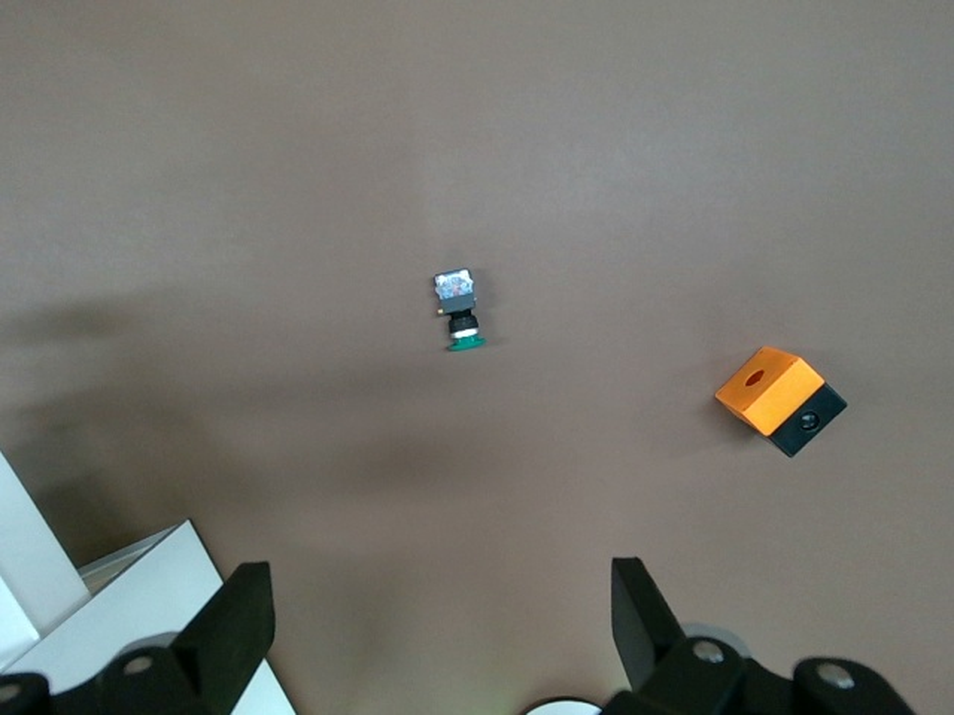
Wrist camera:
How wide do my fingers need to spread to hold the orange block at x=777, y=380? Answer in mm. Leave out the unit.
74
